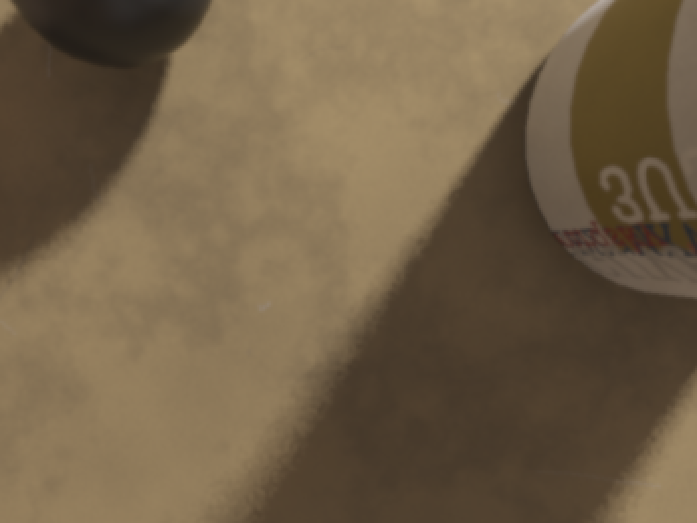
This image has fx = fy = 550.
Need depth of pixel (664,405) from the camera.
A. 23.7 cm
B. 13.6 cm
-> B.
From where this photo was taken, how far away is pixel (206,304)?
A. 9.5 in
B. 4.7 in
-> B.
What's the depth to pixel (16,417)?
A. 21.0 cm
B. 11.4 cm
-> B.
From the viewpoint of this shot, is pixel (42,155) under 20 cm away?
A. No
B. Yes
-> B.
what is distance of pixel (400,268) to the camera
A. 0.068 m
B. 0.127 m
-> B.
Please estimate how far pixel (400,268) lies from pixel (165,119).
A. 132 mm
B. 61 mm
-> B.
